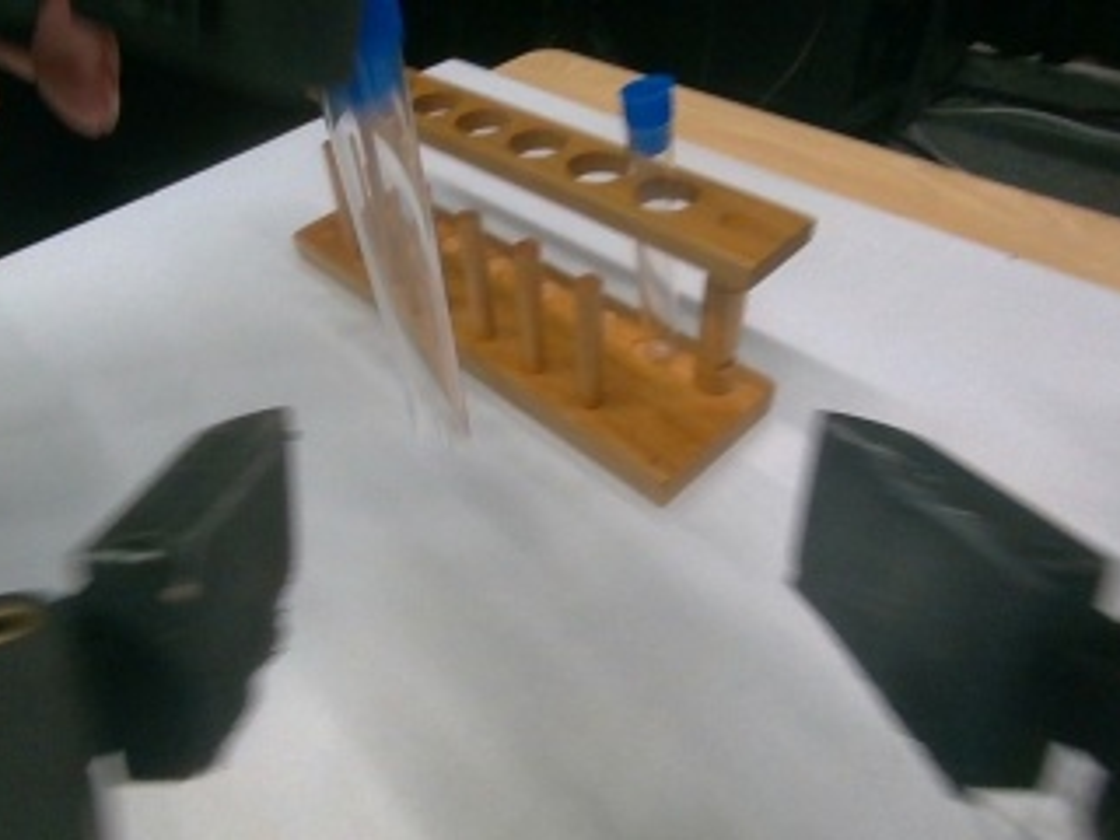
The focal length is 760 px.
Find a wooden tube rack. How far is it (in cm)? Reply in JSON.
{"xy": [649, 411], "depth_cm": 28.3}
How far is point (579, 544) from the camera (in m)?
0.26
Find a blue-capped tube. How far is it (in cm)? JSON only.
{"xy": [365, 106], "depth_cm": 12.2}
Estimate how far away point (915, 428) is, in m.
0.28
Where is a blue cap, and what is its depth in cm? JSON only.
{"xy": [649, 92], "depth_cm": 22.9}
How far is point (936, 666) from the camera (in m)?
0.07
